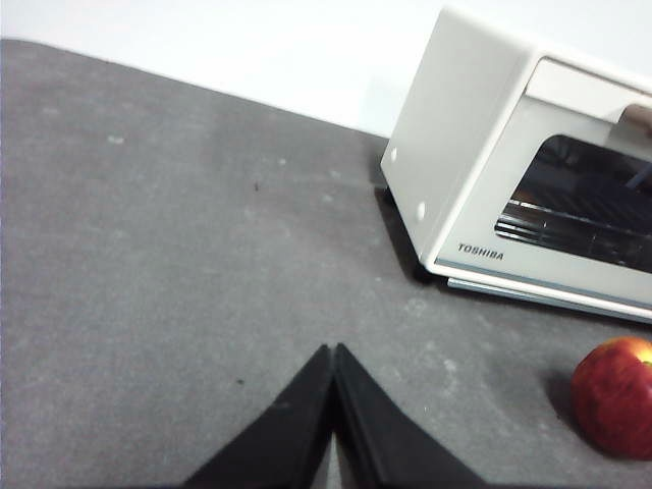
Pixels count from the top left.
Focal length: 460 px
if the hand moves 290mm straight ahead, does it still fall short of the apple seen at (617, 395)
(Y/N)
N
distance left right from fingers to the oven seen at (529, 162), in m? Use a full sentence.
The left/right displacement of the oven seen at (529, 162) relative to the tool tip is 0.138m right.
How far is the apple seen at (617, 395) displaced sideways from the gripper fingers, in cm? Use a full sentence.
The side offset from the fingertips to the apple seen at (617, 395) works out to 17.3cm right.
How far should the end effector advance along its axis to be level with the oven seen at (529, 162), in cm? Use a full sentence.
The oven seen at (529, 162) lies ahead of the gripper tips, along the gripper axis, by 22.7cm.
